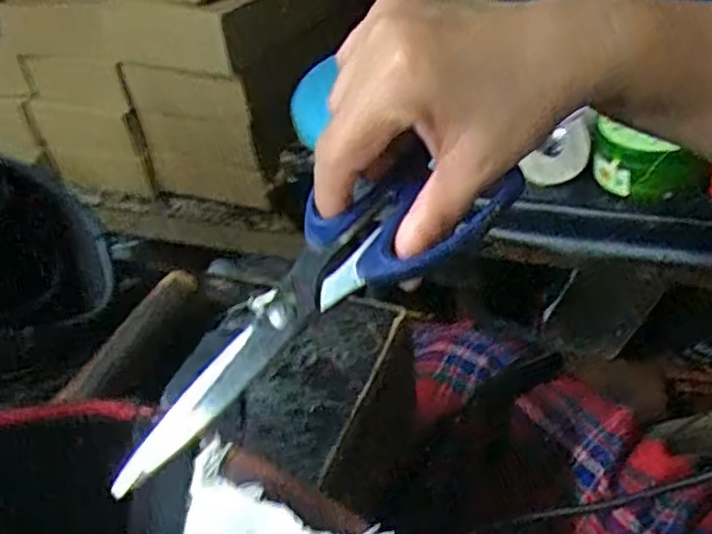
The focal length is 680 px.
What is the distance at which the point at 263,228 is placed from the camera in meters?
1.051

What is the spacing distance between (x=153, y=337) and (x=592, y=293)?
670 mm

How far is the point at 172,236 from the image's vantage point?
120.4 centimetres

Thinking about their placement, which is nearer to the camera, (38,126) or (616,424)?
(616,424)

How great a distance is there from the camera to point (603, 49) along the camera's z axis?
0.855 feet

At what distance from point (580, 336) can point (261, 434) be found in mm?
689

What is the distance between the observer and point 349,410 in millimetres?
332

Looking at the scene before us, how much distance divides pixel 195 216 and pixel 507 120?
3.155ft

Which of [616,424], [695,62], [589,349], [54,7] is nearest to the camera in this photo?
[695,62]

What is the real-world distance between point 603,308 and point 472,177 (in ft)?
2.313

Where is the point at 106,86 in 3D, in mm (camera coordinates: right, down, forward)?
(-384, -278, 1046)

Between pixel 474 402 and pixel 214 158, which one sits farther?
pixel 214 158

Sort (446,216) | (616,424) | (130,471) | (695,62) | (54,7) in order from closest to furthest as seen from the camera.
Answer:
(130,471) → (446,216) → (695,62) → (616,424) → (54,7)

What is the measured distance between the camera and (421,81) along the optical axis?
0.787 feet

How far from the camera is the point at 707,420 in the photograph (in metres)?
0.777

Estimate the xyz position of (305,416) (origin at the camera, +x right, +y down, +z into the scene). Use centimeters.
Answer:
(-2.5, 7.3, 33.3)

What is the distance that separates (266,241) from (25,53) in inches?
20.54

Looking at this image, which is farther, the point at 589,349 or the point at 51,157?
the point at 51,157

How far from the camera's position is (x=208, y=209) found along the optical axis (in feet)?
3.629

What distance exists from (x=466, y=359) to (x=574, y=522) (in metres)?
0.147

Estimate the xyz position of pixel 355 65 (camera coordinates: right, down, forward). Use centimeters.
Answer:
(0.0, -7.9, 26.8)

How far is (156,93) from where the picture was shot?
3.083 feet

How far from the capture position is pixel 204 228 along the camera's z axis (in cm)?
116.6
